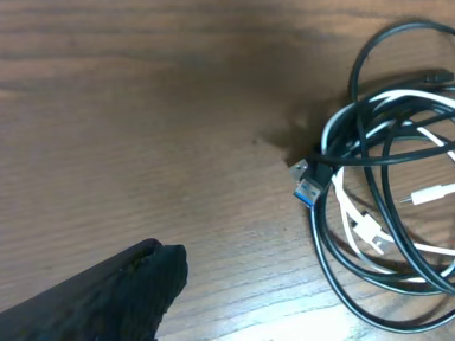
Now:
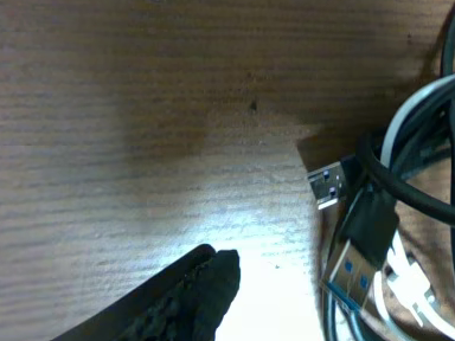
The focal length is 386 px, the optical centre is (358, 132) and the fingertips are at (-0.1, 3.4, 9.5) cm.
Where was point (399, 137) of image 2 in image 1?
[330, 137]
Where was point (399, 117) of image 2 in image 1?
[328, 127]
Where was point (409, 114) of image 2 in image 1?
[332, 124]
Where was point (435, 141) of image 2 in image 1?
[355, 138]
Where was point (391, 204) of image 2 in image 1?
[331, 170]
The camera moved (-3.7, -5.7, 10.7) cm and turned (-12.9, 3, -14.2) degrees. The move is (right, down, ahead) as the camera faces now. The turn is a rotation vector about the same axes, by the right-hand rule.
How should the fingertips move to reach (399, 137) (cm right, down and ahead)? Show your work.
Match in image 1: (330, 137)
Lens distortion: small
Without the rotation = (330, 137) rotated by (12.9, -3, 14.2) degrees = (319, 40)
Shift in y = 40 - 137 = -97 px
Pixels from centre = 40 - 132 = -92 px
Depth = (focal length × move down - pixels from centre × move ahead) / shift = (386 × (-5.7) - (-92) × 10.7) / (-97) = (-2200.2 - (-984.4)) / (-97) = -1215.8 / (-97) = 12.5 cm
Right of the camera = (x - centre x) × depth / focal length = (399 - 358) × 12.5 / 386 = 1.3 cm
Down from the camera = (y - centre y) × depth / focal length = (137 - 132) × 12.5 / 386 = 0.2 cm
From the fingertips = (right, down, depth) - fingertips = (1.3, 0.2, 12.5) - (-0.1, 3.4, 9.5) = (1.4, -3.2, 3.0) cm
Is that point where the fingertips would close? no
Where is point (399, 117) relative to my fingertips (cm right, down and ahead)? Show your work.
Match in image 1: (328, 127)
Lens distortion: small
Without the rotation = (328, 127) rotated by (12.9, -3, 14.2) degrees = (320, 29)
Shift in y = 29 - 117 = -88 px
Pixels from centre = 29 - 132 = -103 px
Depth = (focal length × move down - pixels from centre × move ahead) / shift = (386 × (-5.7) - (-103) × 10.7) / (-88) = (-2200.2 - (-1102.1)) / (-88) = -1098.1 / (-88) = 12.5 cm
Right of the camera = (x - centre x) × depth / focal length = (399 - 358) × 12.5 / 386 = 1.3 cm
Down from the camera = (y - centre y) × depth / focal length = (117 - 132) × 12.5 / 386 = -0.5 cm
From the fingertips = (right, down, depth) - fingertips = (1.3, -0.5, 12.5) - (-0.1, 3.4, 9.5) = (1.4, -3.9, 3.0) cm
Is that point where the fingertips would close? no
